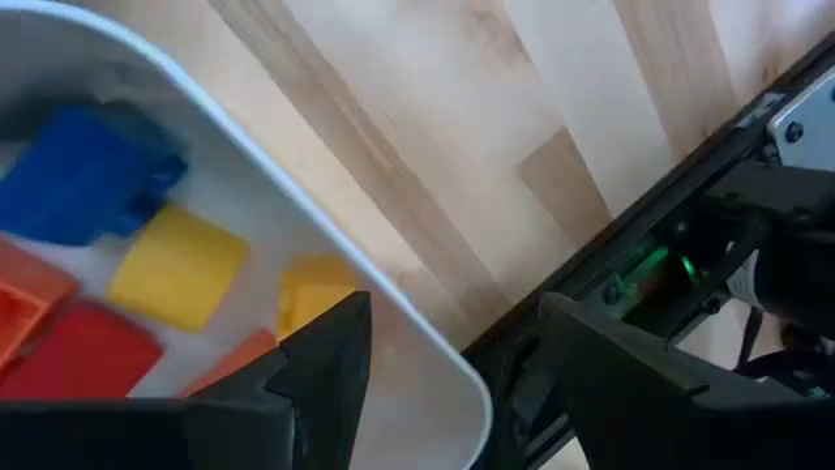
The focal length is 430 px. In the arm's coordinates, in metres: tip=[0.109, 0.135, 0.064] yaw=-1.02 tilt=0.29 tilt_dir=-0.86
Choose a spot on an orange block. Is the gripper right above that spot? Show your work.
Orange block: at (35, 286)
Where the gripper would land: (402, 227)
Offset right in the picture ≈ -0.119 m
Offset up in the picture ≈ -0.002 m
Picture right, in the arm's axes = (cos(yaw), sin(yaw)) = (cos(-1.02), sin(-1.02)) = (0.523, -0.852)
Picture up, in the arm's axes = (-sin(yaw), cos(yaw)) = (0.852, 0.523)
Move = offset right · picture right + offset up · picture up = -0.119 · (0.523, -0.852) + (-0.002) · (0.852, 0.523) = (-0.064, 0.100) m
Target = tip + move = (0.109, 0.135) + (-0.064, 0.100) = (0.045, 0.235) m
Distance to move = √((-0.064)² + 0.100²) = 0.119 m
Lined up (within 0.02 m)? 0.119 ≥ 0.02, so no
